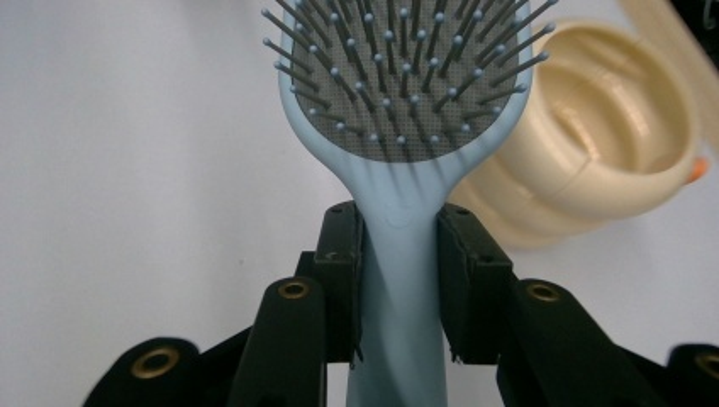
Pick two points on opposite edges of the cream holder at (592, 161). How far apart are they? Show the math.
Physical size: about 11.3 cm
Edges: (538, 244), (648, 46)
Size in pixels = sqrt((648 - 538)^2 + (244 - 46)^2) = 227 px
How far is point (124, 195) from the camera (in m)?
0.21
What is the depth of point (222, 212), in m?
0.22
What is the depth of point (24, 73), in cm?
22.6
